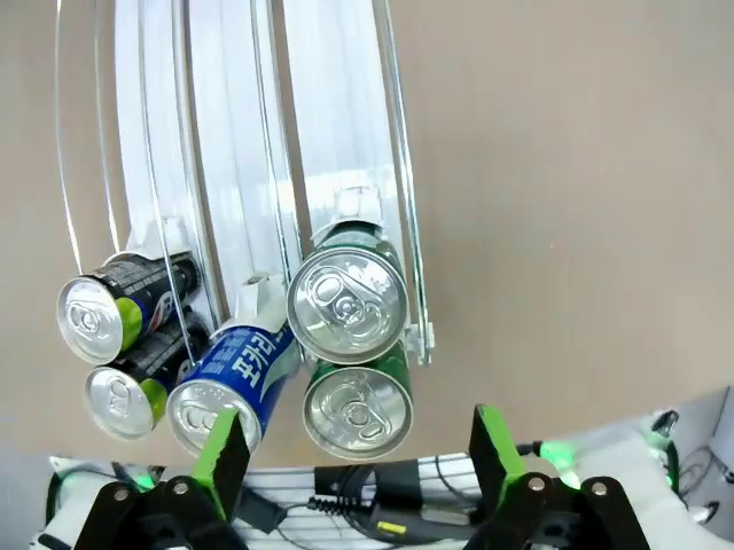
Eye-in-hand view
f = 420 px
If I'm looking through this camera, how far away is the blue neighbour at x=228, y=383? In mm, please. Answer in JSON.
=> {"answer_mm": 188}
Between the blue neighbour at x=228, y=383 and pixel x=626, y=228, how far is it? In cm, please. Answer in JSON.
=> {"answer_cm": 31.6}
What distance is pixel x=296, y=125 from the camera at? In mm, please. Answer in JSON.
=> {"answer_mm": 281}
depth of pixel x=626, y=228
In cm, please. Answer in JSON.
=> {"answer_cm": 29.9}
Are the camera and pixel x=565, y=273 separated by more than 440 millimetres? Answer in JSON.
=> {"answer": false}
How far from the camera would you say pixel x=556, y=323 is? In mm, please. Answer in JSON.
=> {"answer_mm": 321}
